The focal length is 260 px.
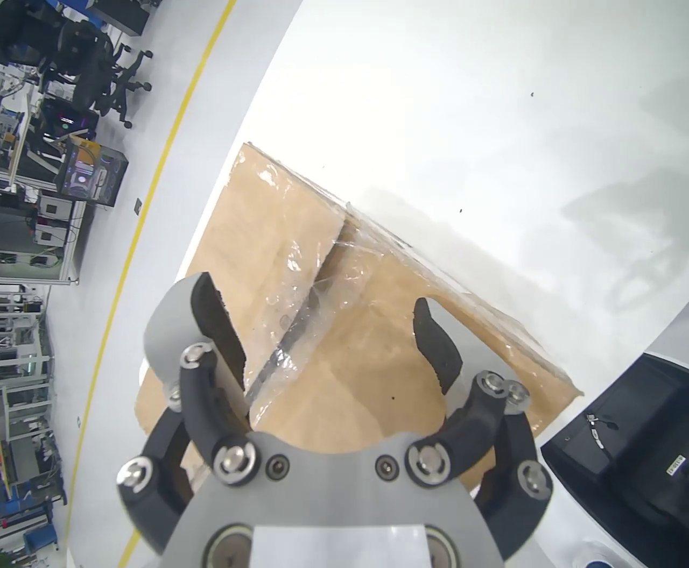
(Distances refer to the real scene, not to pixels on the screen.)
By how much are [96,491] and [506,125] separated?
12.979 ft

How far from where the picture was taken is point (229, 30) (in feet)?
4.947

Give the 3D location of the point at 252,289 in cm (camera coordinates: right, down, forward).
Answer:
(-5.4, 0.2, 17.0)

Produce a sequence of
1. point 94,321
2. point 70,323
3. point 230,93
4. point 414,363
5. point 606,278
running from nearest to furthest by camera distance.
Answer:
point 414,363
point 606,278
point 230,93
point 94,321
point 70,323

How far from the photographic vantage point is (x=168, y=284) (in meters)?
1.683

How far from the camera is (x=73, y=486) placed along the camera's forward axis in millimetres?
2718

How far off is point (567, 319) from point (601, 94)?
0.663 feet

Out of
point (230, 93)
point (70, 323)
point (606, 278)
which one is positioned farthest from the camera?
point (70, 323)

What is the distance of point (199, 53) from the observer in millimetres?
1657

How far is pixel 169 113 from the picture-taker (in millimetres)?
1796

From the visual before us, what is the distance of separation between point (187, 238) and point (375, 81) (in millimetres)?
1598

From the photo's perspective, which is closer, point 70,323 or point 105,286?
point 105,286

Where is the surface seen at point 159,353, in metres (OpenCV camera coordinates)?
(-0.056, 0.022, 0.080)

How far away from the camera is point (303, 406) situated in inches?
5.70

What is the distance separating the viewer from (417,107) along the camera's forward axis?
0.947 ft

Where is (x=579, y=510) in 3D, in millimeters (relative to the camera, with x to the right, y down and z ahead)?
(416, 381, 380)

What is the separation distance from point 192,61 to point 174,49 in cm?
41.0

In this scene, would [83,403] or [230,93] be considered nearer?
[230,93]

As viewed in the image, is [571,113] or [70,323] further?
[70,323]

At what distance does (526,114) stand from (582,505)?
0.605 metres

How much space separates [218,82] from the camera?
1518 mm

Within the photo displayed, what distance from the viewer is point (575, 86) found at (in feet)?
0.691

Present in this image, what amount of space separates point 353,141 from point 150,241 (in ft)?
6.637
